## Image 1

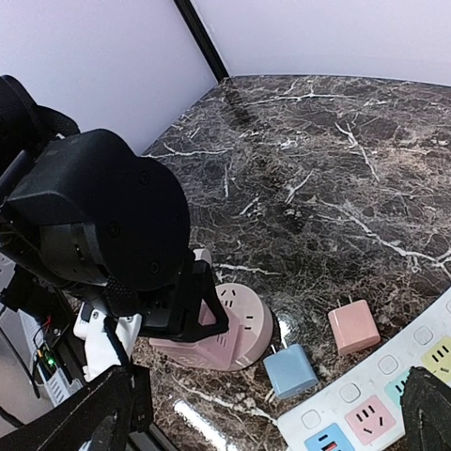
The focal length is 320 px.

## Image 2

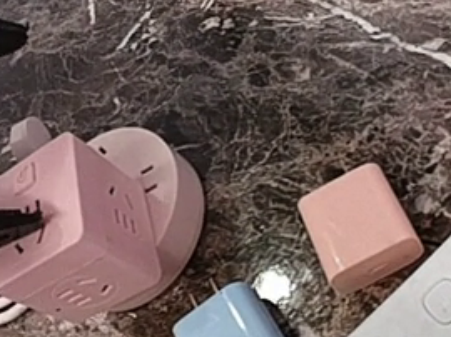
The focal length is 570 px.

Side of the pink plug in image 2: right.
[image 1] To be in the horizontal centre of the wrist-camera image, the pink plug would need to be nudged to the left.
